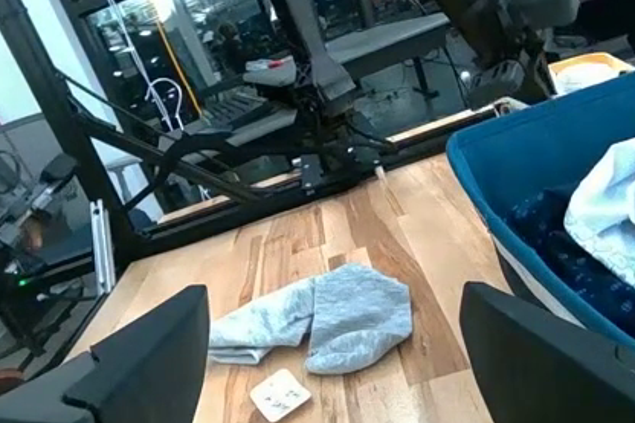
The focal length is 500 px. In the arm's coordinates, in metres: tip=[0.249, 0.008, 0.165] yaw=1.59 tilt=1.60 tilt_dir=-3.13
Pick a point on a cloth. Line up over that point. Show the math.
Cloth: pixel (345, 306)
Spot straight below the gripper: below the image
Offset right in the image ≈ -0.029 m
Offset up in the image ≈ 0.275 m
Image right, in the arm's axes = (cos(yaw), sin(yaw)) = (cos(1.59), sin(1.59)) = (-0.019, 1.000)
Image up, in the arm's axes = (-sin(yaw), cos(yaw)) = (-1.000, -0.019)
Move = offset right × image right + offset up × image up = -0.029 × (-0.019, 1.000) + 0.275 × (-1.000, -0.019) = (-0.274, -0.034) m
New position = tip + move = (0.249, 0.008) + (-0.274, -0.034) = (-0.025, -0.026) m
Length of the move = √((-0.274)² + (-0.034)²) = 0.276 m
Already lined up (within 0.02 m)? 0.276 ≥ 0.02, so no
